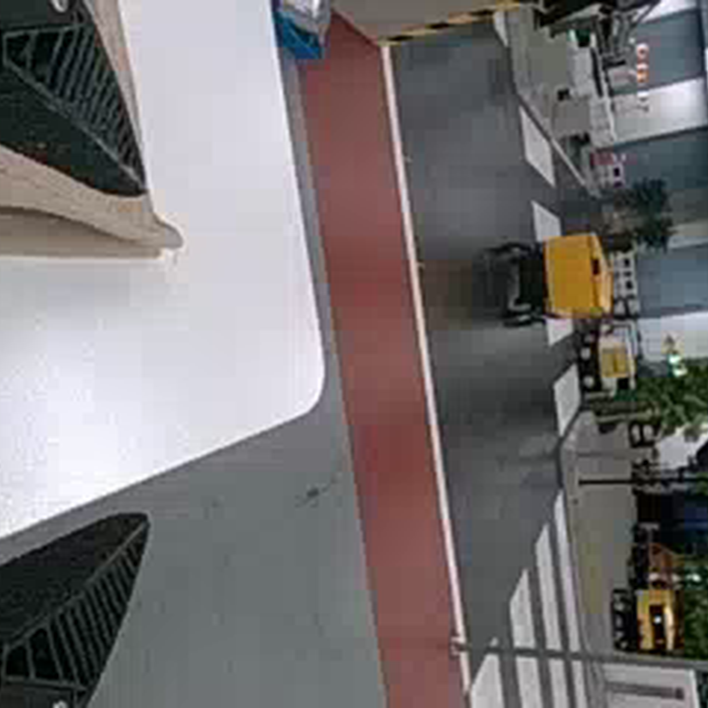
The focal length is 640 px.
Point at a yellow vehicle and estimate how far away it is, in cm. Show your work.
Location: (561, 287)
Edge pixels: (507, 286), (610, 272)
Apparent size = √((610 − 507)² + (286 − 272)²) = 104 px
True size ≈ 75.1 cm
Depth = focal length × true size / apparent size = 640 × 75.1 / 104 = 462.2 cm
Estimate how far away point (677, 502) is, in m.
12.25
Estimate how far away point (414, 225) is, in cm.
313.6
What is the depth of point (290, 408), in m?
0.44
